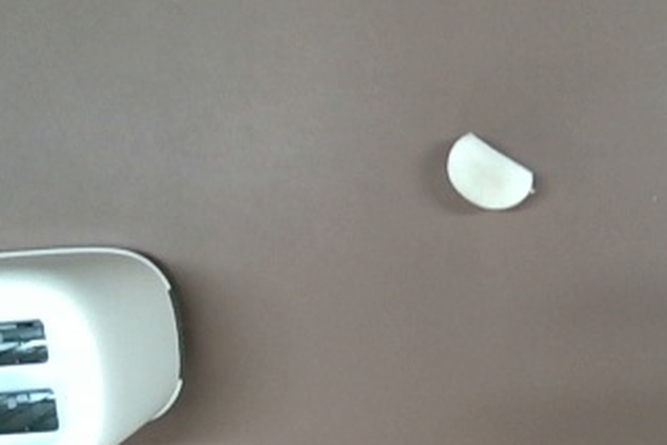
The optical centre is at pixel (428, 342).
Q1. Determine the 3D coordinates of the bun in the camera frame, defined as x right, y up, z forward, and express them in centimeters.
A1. [4.5, 12.2, 59.2]

